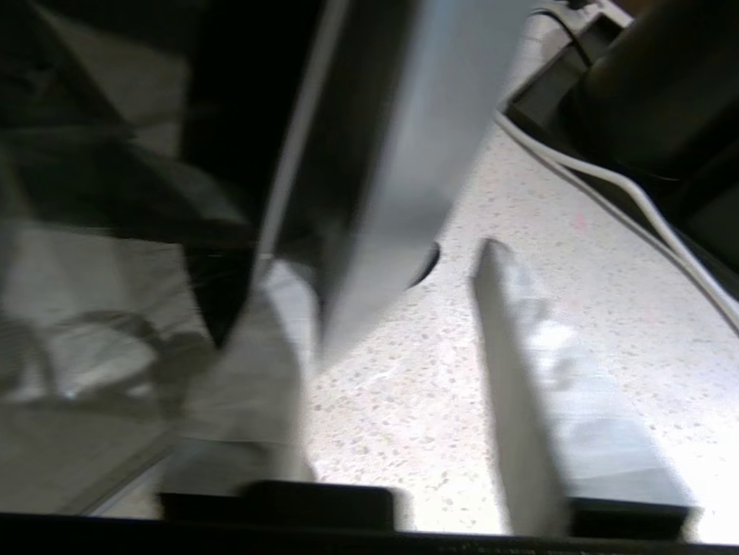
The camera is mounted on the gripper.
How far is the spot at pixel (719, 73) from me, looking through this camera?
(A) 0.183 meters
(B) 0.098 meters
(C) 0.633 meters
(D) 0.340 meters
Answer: (D) 0.340 meters
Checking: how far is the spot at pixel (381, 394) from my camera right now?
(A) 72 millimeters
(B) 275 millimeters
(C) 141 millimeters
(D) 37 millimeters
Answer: (B) 275 millimeters
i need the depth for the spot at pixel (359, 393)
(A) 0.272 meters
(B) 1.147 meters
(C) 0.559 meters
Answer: (A) 0.272 meters
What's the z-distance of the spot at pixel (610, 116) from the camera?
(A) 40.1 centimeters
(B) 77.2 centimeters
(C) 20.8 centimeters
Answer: (A) 40.1 centimeters
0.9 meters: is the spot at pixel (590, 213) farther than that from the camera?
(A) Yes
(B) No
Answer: (B) No
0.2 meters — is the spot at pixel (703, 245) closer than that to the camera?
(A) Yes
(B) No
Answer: (B) No
